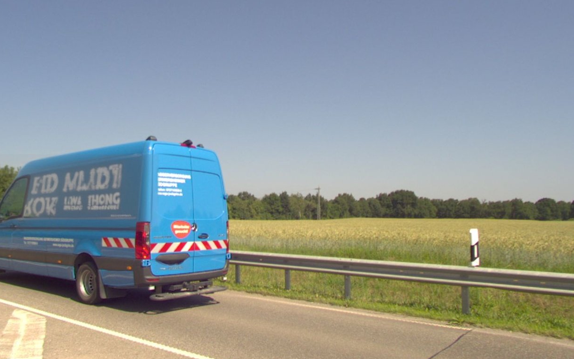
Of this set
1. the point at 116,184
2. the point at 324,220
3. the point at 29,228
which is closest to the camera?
the point at 116,184

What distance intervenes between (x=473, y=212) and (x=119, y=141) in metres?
5.52

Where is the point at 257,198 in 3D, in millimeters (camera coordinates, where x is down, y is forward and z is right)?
(286, 7423, -470)

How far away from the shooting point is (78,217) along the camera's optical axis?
744cm

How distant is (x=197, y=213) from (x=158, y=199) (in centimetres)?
57

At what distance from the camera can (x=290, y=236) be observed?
925cm

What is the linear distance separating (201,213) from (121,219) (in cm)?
169

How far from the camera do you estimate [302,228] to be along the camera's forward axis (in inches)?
358

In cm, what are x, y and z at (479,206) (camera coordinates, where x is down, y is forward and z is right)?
(40, 751, 289)

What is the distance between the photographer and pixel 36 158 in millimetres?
8596

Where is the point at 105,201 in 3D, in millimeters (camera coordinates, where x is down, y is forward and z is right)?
(329, 6989, -2818)

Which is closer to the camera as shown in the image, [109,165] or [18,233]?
[109,165]

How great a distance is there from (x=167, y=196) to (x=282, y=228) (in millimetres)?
3468

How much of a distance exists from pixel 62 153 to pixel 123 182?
2070 mm

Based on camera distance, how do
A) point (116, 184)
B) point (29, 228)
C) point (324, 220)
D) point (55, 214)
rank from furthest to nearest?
1. point (324, 220)
2. point (29, 228)
3. point (55, 214)
4. point (116, 184)

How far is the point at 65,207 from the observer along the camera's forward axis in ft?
25.3

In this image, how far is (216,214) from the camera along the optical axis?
672cm

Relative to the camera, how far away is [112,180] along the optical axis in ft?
22.7

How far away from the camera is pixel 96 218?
23.2 ft

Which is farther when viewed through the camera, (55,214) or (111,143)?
(55,214)

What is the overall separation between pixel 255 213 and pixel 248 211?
27cm

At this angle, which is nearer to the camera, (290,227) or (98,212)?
(98,212)

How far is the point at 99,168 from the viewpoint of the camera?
7220 millimetres
